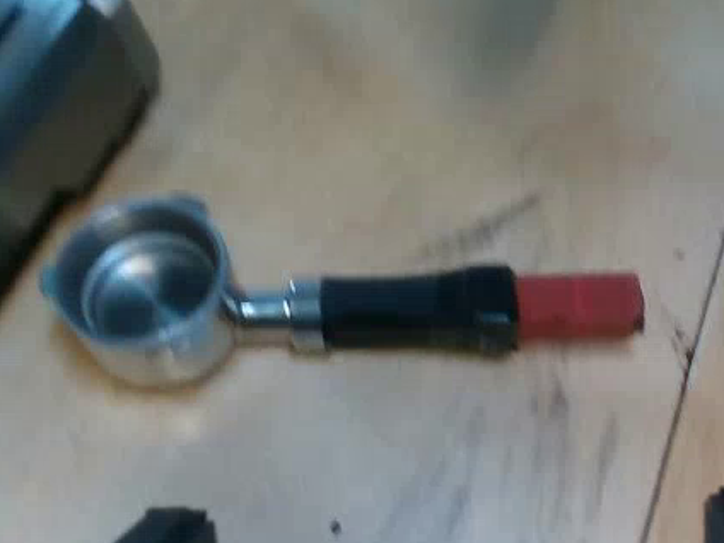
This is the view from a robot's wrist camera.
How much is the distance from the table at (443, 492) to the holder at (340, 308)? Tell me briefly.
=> Roughly 7.6 centimeters in a straight line.
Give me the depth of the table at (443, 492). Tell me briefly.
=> Maybe 36.0 centimeters.
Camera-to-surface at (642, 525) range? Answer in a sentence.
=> The camera is 35.2 centimeters from the surface at (642, 525).
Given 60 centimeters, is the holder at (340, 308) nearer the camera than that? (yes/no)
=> Yes.
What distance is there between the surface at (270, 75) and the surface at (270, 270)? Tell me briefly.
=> Around 10.6 centimeters.
